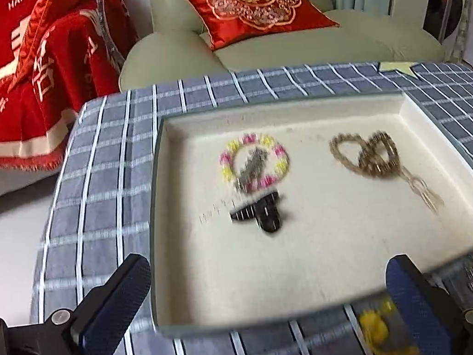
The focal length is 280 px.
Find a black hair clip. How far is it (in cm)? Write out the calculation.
Position in the image: (263, 210)
Opposite edges: (253, 202), (268, 233)
Size in the image = sqrt((268 - 253)^2 + (233 - 202)^2) = 34 px
Physical size ≈ 2.6 cm
Depth = focal length * physical size / size in the image = 280 * 2.6 / 34 = 21.4 cm
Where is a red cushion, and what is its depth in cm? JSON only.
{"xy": [242, 6], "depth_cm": 76.4}
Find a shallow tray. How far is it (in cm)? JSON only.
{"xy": [219, 274], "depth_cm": 19.2}
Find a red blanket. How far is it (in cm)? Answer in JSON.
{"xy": [51, 105], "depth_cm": 59.5}
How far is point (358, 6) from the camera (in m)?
1.064
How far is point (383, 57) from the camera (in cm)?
69.4
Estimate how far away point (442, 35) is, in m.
1.328
